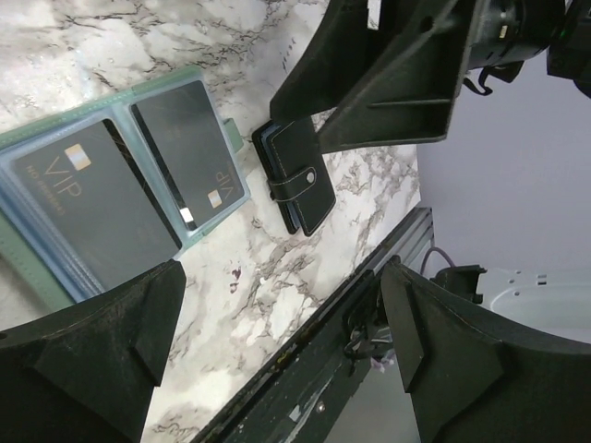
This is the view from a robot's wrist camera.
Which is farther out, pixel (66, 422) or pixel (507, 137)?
pixel (507, 137)
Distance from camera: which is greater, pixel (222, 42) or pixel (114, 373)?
pixel (222, 42)
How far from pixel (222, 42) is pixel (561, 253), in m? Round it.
0.68
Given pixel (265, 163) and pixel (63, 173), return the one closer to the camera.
pixel (63, 173)
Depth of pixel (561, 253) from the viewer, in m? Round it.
0.65
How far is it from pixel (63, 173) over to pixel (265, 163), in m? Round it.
0.17
